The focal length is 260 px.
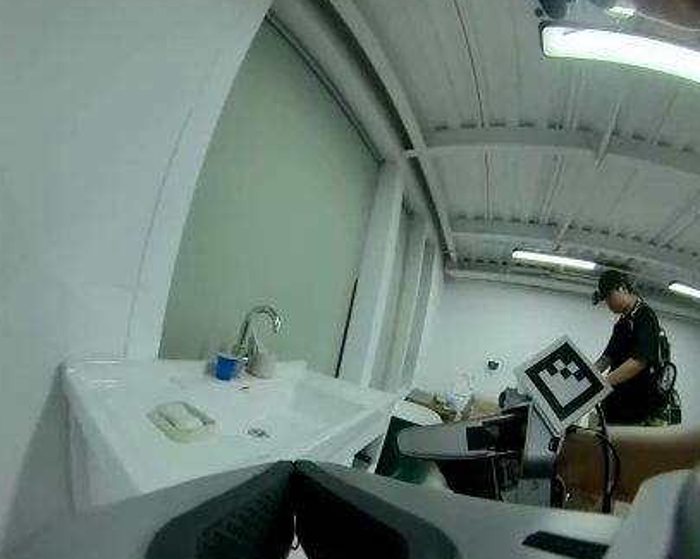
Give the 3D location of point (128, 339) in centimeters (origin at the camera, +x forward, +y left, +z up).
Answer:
(49.2, 55.4, -13.1)

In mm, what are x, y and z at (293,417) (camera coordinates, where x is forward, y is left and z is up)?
(865, 201, -515)

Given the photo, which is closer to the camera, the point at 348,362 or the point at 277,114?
the point at 277,114

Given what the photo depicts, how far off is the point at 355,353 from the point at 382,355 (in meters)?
0.86

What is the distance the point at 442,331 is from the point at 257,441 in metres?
4.49

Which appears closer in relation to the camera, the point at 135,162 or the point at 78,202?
the point at 78,202

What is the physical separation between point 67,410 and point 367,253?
214.7cm

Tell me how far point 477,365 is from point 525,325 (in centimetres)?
111.2

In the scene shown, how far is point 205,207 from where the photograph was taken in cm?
87.0

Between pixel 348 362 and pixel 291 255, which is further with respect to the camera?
pixel 348 362

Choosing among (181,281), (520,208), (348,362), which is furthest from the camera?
(520,208)

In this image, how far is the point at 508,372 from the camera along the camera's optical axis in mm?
4165

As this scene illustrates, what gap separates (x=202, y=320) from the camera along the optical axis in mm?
856

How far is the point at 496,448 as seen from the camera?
0.601 feet

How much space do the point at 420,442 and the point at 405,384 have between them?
356.9 cm

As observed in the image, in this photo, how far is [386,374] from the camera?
9.619 feet

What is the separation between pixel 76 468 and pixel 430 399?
8.783 ft

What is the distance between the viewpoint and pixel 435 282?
4.17 m

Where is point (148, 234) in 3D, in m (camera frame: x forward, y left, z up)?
(0.555, 0.507, 0.141)

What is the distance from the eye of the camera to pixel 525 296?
4461 millimetres

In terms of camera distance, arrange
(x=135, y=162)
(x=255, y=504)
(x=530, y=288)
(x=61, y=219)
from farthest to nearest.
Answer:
(x=530, y=288) > (x=135, y=162) > (x=61, y=219) > (x=255, y=504)

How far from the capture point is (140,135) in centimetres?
51.6

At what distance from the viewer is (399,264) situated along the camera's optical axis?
3124mm
